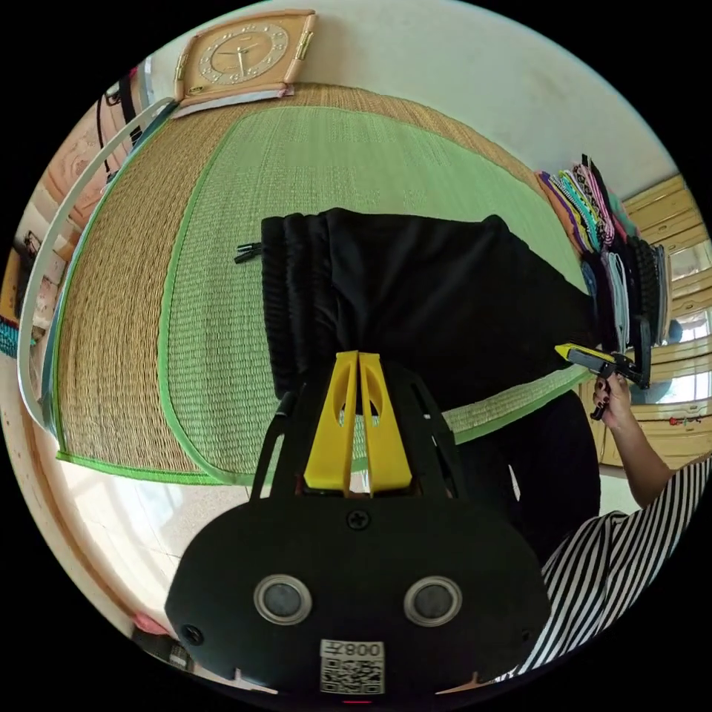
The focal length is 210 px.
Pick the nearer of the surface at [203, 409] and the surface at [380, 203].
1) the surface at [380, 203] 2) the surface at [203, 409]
2

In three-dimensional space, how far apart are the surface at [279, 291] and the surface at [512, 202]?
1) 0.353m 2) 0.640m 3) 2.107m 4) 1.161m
2

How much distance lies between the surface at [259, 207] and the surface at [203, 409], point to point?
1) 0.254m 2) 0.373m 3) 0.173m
1

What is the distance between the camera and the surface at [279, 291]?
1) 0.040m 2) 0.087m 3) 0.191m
3

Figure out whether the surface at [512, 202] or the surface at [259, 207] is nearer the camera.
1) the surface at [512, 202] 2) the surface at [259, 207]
2

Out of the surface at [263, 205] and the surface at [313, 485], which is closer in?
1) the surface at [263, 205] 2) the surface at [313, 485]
2

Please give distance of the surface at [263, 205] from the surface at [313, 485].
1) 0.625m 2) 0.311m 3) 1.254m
2

